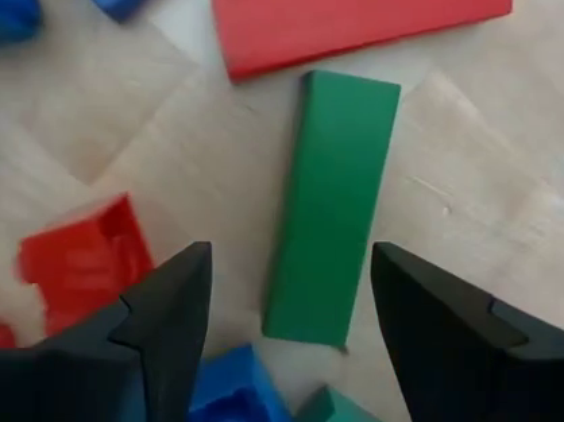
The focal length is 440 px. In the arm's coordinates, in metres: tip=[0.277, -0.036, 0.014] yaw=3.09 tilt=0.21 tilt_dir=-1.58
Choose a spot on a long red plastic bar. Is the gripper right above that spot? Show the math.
Long red plastic bar: pixel (359, 4)
Where the gripper would land: (289, 242)
Error right in the image ≈ 0.016 m
Error up in the image ≈ 0.062 m
Image right, in the arm's axes = (cos(yaw), sin(yaw)) = (cos(3.09), sin(3.09)) = (-0.999, 0.052)
Image up, in the arm's axes = (-sin(yaw), cos(yaw)) = (-0.052, -0.999)
Move = error right × image right + error up × image up = 0.016 × (-0.999, 0.052) + 0.062 × (-0.052, -0.999) = (-0.019, -0.061) m
Goal = tip + move = (0.277, -0.036) + (-0.019, -0.061) = (0.258, -0.097) m
Length of the move = √((-0.019)² + (-0.061)²) = 0.064 m
Lined up (within 0.02 m)? 0.064 ≥ 0.02, so no
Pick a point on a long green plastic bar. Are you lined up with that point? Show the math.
Long green plastic bar: pixel (331, 208)
Where the gripper would land: (289, 242)
Error right in the image ≈ 0.010 m
Error up in the image ≈ 0.011 m
Image right, in the arm's axes = (cos(yaw), sin(yaw)) = (cos(3.09), sin(3.09)) = (-0.999, 0.052)
Image up, in the arm's axes = (-sin(yaw), cos(yaw)) = (-0.052, -0.999)
Move = error right × image right + error up × image up = 0.010 × (-0.999, 0.052) + 0.011 × (-0.052, -0.999) = (-0.011, -0.010) m
Goal = tip + move = (0.277, -0.036) + (-0.011, -0.010) = (0.266, -0.046) m
Length of the move = √((-0.011)² + (-0.010)²) = 0.015 m
Lined up (within 0.02 m)? 0.015 < 0.02, so yes
